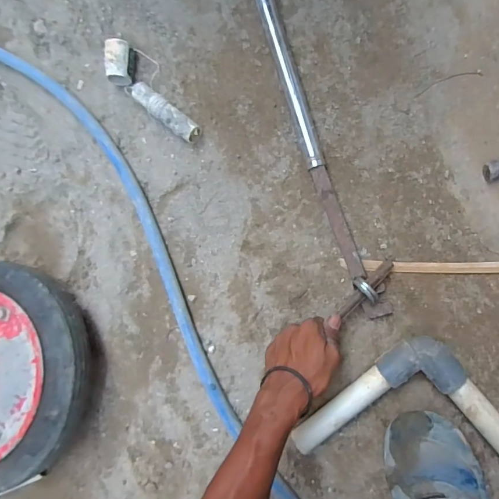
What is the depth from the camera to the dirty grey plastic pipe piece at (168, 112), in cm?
53.7
